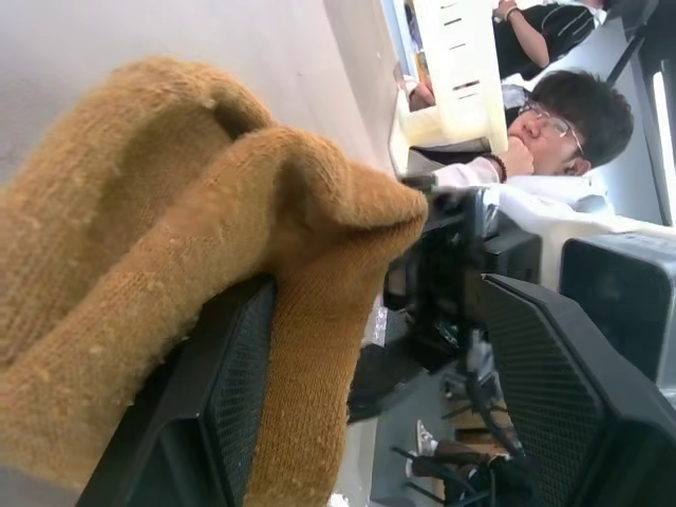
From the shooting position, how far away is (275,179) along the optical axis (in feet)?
0.257

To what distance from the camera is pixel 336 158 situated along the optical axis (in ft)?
0.273

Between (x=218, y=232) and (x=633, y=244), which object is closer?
(x=218, y=232)

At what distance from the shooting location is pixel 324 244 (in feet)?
0.314

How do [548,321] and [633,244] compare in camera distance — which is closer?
[548,321]

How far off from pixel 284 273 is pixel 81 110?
5.1 centimetres

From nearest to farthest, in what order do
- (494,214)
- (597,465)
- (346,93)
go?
(597,465) < (494,214) < (346,93)

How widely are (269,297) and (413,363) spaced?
89 millimetres

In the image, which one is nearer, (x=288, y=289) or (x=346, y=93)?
(x=288, y=289)

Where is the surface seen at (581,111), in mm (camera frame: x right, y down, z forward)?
(522, -308, 880)

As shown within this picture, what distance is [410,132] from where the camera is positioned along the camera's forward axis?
49.9 centimetres

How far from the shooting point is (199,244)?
6.9 centimetres

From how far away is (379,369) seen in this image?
0.164m

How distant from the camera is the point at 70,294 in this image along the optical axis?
0.212 feet

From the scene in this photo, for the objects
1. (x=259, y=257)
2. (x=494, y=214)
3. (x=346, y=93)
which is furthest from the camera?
(x=346, y=93)

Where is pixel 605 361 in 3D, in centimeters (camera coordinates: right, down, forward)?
(4.1, 1.6, 6.3)

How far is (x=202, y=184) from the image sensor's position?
0.237ft

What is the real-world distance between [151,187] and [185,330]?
0.086 ft

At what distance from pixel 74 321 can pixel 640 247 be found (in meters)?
0.138

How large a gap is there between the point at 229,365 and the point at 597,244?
0.381ft

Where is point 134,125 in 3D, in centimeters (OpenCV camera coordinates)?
(-3.3, -2.1, 6.7)

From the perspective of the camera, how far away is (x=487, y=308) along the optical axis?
0.103 metres
